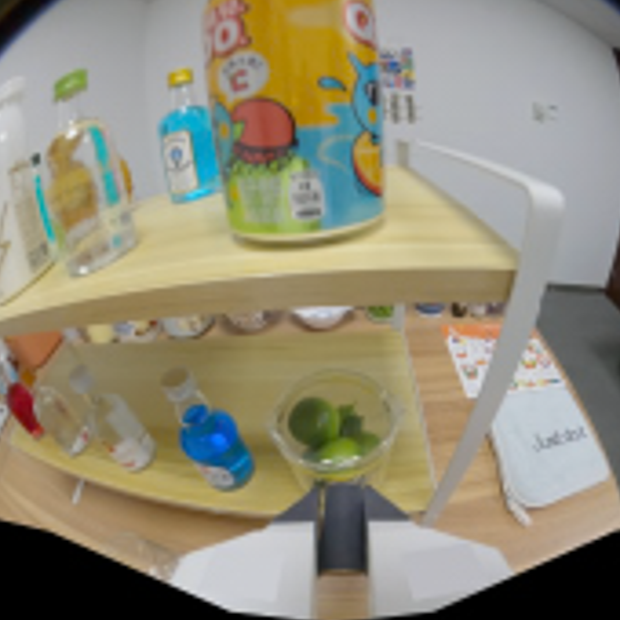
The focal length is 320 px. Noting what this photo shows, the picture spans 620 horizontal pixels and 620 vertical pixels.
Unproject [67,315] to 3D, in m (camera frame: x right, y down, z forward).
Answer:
(-0.093, 0.000, 0.095)

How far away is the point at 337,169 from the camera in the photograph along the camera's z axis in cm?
8.0

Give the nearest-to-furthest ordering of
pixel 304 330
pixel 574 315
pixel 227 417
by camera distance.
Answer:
pixel 227 417 → pixel 304 330 → pixel 574 315

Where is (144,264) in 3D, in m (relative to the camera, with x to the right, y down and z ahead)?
(-0.060, -0.018, 0.104)

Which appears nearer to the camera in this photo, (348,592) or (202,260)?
(202,260)

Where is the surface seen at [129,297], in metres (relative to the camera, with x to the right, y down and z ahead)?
(-0.056, -0.005, 0.088)

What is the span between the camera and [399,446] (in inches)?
8.36

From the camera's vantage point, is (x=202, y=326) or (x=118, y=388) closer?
(x=118, y=388)

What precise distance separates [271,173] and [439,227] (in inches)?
2.37

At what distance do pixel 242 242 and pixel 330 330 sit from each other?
50.6cm

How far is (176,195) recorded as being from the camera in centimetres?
18.8

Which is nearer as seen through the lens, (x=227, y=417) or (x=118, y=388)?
(x=227, y=417)

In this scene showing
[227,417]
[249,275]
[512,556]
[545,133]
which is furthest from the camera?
[545,133]

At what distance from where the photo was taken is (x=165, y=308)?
0.09 meters

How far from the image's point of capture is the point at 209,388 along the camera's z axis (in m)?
0.29

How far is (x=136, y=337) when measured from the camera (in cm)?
60.8

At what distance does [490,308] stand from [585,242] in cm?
217.1

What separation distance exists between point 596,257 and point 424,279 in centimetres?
288.2

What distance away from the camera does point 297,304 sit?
8.6 cm

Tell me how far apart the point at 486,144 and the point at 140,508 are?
218.7cm

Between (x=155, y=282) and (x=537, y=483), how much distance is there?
16.78 inches

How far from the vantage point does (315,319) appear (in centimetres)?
58.2

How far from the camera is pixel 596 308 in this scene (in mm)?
1731
